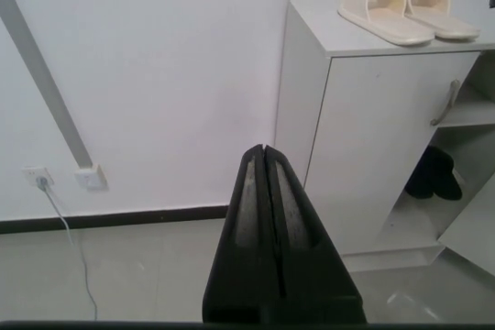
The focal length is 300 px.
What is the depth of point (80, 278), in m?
1.028
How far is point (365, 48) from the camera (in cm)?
47.2
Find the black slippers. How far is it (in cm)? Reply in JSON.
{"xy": [432, 174], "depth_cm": 85.4}
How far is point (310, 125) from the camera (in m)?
0.599
